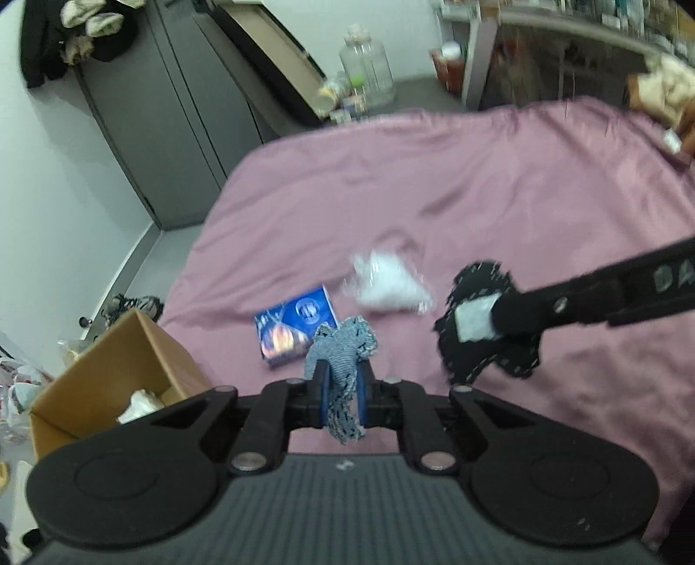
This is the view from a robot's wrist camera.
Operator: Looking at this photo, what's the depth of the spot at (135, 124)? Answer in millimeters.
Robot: 1028mm
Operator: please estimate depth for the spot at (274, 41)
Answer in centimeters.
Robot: 72.7cm
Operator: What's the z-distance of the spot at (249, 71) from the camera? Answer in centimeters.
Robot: 59.5cm
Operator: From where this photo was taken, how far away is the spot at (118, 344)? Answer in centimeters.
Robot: 21.6cm
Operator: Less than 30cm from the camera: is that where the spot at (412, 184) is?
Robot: No
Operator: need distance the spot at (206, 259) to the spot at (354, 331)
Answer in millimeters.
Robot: 310mm
